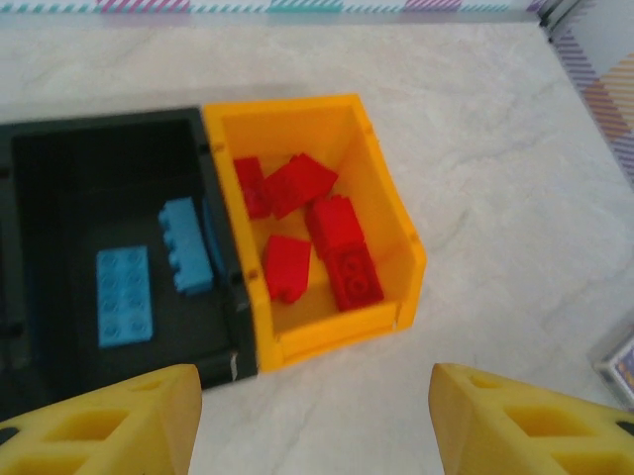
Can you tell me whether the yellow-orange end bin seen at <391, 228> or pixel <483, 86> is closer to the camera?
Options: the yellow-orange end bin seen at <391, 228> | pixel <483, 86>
the yellow-orange end bin seen at <391, 228>
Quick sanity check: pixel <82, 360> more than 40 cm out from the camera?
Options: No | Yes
No
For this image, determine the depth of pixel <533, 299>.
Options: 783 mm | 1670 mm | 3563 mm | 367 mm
367 mm
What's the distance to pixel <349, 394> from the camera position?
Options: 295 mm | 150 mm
295 mm
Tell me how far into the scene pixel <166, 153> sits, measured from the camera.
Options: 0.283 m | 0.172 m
0.283 m
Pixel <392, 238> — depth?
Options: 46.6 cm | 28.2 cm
28.2 cm
